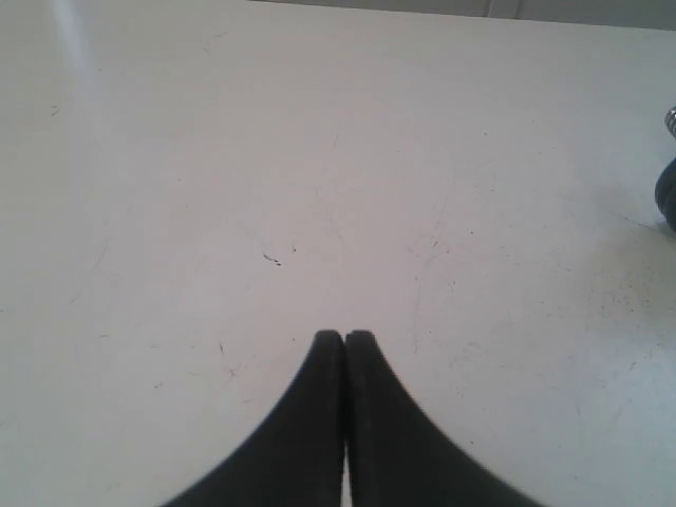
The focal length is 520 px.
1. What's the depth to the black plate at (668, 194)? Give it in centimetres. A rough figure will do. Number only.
35
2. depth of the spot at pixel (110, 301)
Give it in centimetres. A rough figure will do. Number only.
29
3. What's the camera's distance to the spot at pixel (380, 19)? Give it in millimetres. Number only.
677
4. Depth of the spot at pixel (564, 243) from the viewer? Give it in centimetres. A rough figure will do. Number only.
35
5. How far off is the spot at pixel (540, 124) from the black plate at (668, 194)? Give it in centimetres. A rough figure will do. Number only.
16
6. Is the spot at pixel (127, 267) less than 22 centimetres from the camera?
Nope
